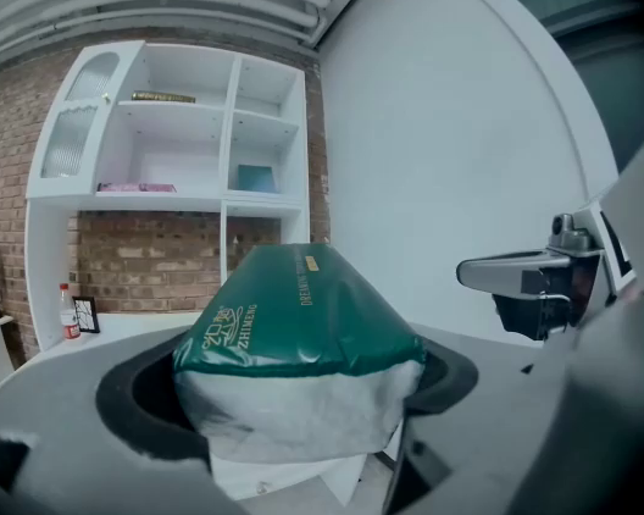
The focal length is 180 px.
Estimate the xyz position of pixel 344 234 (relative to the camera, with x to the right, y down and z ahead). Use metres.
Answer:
(0.123, -0.121, 0.992)

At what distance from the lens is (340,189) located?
97.9 cm

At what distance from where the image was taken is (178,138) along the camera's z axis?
1.752ft

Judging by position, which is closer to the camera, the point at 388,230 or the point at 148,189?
the point at 148,189

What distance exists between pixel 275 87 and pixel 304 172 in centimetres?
52.6

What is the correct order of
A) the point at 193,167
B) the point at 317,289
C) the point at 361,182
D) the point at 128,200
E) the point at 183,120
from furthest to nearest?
the point at 361,182 > the point at 193,167 > the point at 183,120 > the point at 128,200 > the point at 317,289

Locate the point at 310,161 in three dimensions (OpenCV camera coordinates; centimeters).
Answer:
(-5.9, -56.0, 98.7)

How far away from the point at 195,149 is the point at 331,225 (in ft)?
2.652

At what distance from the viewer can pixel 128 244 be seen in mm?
533

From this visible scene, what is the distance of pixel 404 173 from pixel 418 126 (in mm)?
200

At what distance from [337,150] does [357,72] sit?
1.580 ft

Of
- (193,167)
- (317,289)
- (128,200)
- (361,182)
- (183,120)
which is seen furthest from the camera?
(361,182)

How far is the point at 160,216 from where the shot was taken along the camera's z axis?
60.0 cm

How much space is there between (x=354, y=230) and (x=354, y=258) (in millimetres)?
144

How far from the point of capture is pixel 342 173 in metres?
0.958

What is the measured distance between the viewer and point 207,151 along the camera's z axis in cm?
62.5

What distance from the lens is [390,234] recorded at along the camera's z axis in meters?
0.764

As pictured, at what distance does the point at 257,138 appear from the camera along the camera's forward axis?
2.133 feet

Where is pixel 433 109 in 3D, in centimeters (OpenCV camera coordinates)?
(43.7, -53.2, 51.4)

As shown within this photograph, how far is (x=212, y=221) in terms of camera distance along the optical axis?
72.8 centimetres

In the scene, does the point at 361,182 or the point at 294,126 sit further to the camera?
the point at 361,182

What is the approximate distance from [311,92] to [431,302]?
140.3 centimetres

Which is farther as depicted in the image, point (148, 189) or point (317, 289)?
point (148, 189)
